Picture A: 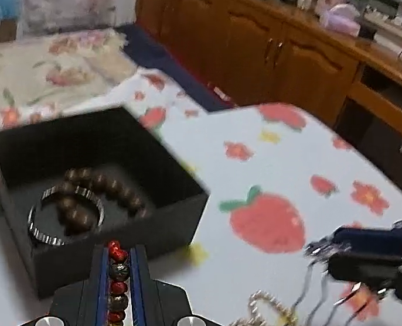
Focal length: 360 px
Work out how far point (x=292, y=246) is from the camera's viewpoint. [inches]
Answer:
12.3 in.
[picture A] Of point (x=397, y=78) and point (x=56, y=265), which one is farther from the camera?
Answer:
Point (x=397, y=78).
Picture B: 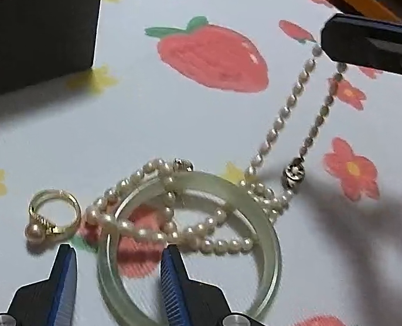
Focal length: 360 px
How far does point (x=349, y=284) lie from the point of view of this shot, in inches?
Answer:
6.2 in.
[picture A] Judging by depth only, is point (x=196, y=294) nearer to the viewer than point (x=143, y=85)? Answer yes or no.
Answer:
Yes.
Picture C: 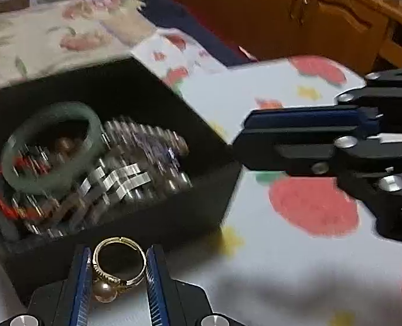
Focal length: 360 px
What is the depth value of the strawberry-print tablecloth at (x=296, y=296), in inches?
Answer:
7.9 in.
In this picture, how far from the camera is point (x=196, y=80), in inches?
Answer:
13.9 in.
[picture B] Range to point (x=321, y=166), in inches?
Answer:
7.8 in.
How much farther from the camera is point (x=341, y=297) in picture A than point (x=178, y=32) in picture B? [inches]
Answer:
1.7 in.
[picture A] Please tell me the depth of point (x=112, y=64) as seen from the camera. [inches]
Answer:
47.5 in.
